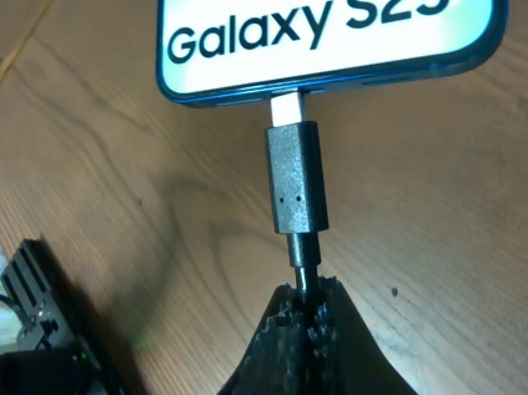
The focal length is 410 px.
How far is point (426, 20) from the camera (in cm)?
7.1
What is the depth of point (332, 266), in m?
0.32
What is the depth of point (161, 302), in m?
0.40
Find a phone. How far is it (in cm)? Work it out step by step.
Pixel: (306, 19)
Edge pixels: (159, 26), (503, 26)
Apparent size = 503 − 159 = 344 px
Real size ≈ 7.2 cm
Depth = focal length × real size ÷ apparent size = 410 × 7.2 ÷ 344 = 8.6 cm
